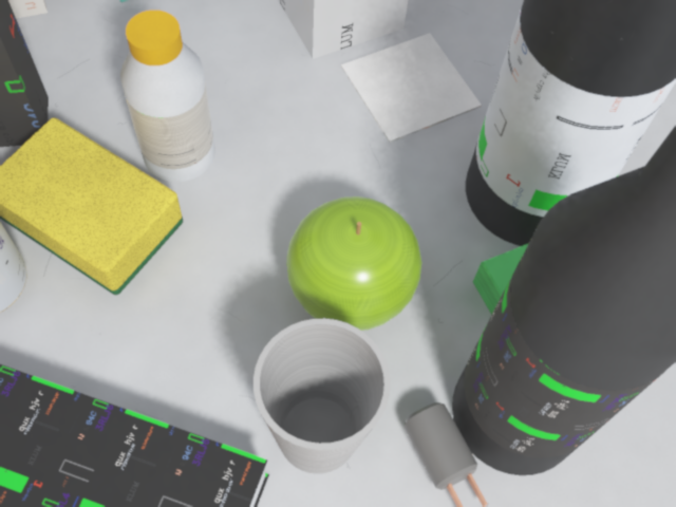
The charger at 443,449 lies at roughly 0.45 metres from the camera.
In camera coordinates, the cup at 321,392 has a depth of 0.48 metres.
Along the camera's viewing axis, the tile at 410,87 is 0.60 metres out.
The direct distance between the bottle at 167,98 and the cup at 321,392 works out to 0.19 metres.
